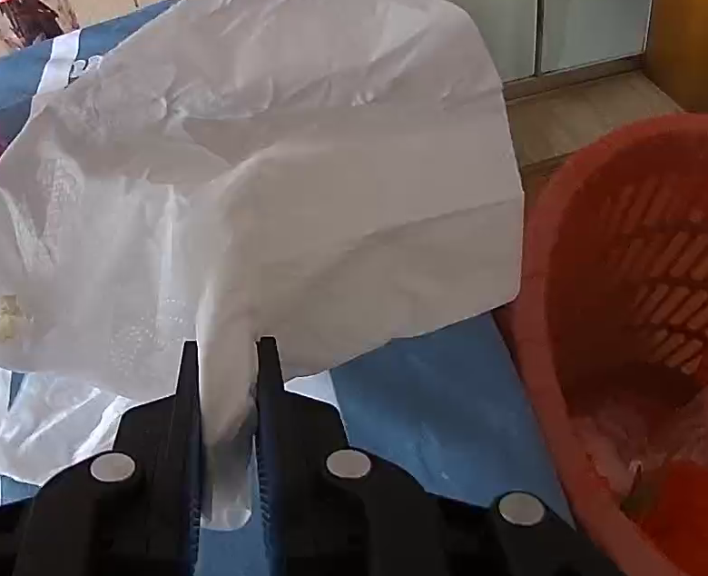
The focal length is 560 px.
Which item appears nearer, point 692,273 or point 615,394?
point 692,273

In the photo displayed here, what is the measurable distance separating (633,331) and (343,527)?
384 millimetres

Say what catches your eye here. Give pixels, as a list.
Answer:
- white tissue sheet [251,172]

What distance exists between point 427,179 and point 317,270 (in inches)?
1.36

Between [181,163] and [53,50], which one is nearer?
[181,163]

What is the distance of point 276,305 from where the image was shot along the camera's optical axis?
12.0 centimetres

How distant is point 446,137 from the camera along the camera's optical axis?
136mm

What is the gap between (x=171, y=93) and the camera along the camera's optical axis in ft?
0.44

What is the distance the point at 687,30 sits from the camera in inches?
49.69

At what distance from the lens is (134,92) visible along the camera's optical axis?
132mm

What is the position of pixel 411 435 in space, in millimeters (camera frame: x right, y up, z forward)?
(20, -49, 182)

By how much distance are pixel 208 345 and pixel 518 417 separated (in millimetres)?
118

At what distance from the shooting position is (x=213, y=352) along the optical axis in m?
0.11

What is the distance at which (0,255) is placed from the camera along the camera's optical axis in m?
0.12

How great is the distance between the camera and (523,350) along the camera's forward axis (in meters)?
0.21

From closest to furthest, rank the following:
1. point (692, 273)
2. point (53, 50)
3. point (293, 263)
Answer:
point (293, 263) < point (692, 273) < point (53, 50)

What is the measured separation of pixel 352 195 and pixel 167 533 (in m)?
0.08

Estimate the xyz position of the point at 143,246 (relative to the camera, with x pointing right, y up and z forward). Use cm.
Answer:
(-4.9, 0.9, 12.5)
